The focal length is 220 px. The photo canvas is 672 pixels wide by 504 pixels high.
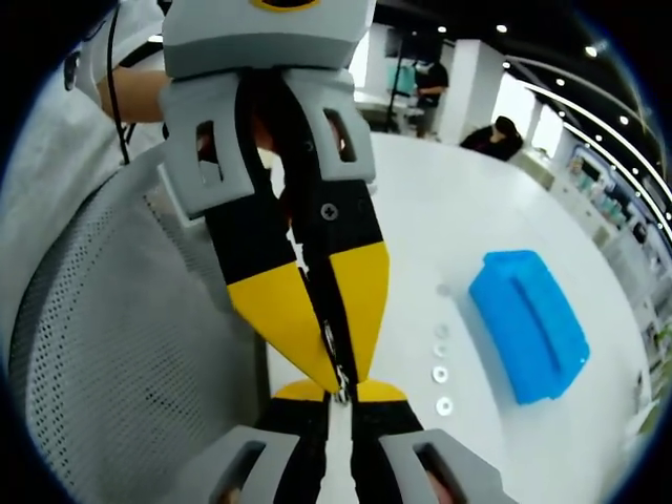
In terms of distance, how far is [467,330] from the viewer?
0.650 ft

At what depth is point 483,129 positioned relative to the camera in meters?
1.269

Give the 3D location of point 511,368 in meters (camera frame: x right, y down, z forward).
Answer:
(0.173, 0.100, 0.156)

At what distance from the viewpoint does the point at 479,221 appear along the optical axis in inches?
13.48

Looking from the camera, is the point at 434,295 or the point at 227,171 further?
the point at 434,295

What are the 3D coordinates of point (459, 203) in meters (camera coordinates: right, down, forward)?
(0.234, -0.126, 0.375)

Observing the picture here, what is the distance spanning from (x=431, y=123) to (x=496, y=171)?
1884mm

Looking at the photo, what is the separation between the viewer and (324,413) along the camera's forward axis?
0.069 metres

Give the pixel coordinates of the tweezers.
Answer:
[328,338]

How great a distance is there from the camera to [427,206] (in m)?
0.349

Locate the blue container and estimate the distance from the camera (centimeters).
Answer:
(527, 324), 14.2 centimeters

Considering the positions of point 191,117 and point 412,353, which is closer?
point 191,117

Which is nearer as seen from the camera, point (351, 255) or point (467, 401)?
point (351, 255)

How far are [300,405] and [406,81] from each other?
6.419 feet

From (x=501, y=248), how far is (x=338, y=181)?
35.5 centimetres

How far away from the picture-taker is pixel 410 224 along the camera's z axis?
0.306 metres

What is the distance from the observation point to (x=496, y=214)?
371 mm

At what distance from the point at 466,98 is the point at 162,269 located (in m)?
4.162

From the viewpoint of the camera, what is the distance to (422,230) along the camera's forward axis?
300 mm
